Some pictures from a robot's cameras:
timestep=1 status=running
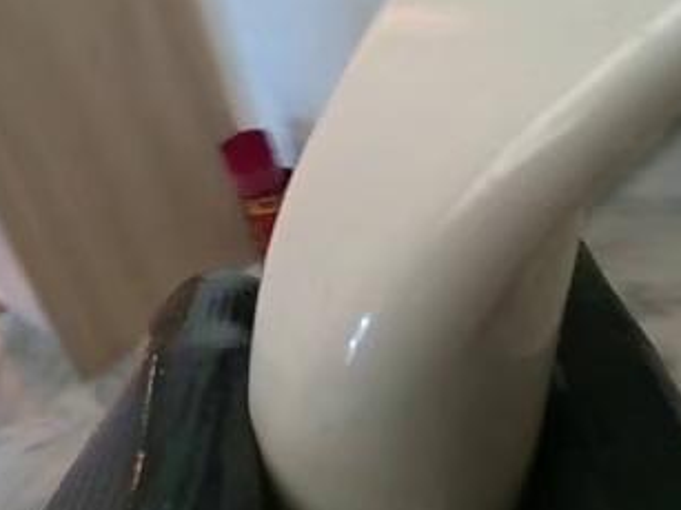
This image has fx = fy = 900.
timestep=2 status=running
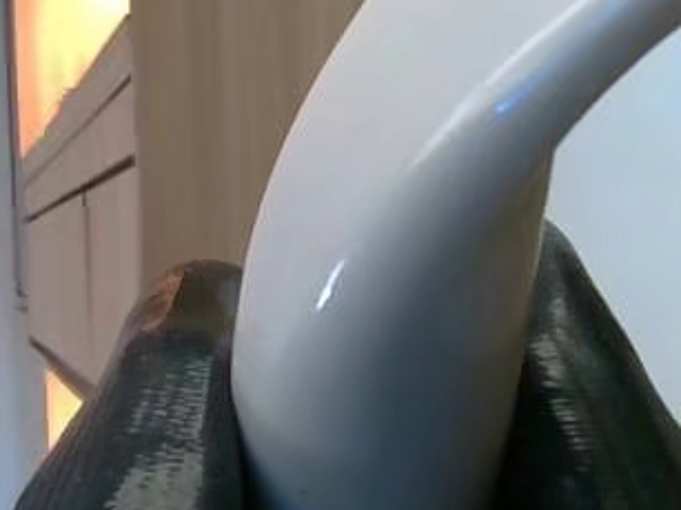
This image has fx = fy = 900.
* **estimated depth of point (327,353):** 6.0 cm
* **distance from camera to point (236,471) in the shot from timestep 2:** 6.2 cm
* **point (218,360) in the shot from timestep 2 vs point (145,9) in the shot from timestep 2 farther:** point (145,9) in the shot from timestep 2
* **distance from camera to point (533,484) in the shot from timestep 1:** 6.6 cm
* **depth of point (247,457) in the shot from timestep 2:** 6.5 cm
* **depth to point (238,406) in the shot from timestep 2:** 6.8 cm
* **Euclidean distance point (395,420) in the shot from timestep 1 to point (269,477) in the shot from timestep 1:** 1.2 cm
